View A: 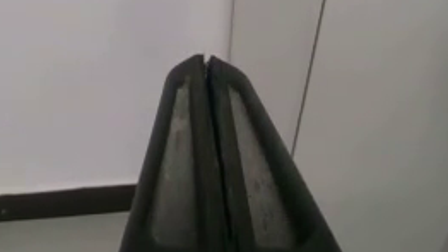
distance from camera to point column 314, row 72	480 mm
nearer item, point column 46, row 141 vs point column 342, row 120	Point column 342, row 120
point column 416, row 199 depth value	669 mm
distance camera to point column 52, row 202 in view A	869 mm
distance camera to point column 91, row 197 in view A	879 mm
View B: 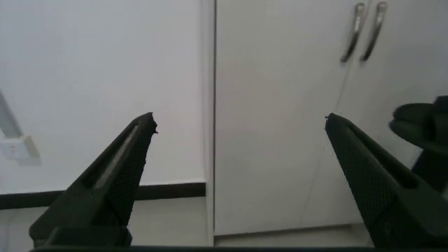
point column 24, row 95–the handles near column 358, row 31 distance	750 mm
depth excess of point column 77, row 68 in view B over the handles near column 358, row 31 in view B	214 mm
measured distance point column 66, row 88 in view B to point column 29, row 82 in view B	83 mm
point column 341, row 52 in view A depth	471 mm
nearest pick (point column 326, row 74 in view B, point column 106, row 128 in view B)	Point column 326, row 74 in view B
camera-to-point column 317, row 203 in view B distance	581 mm
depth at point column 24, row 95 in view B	571 mm
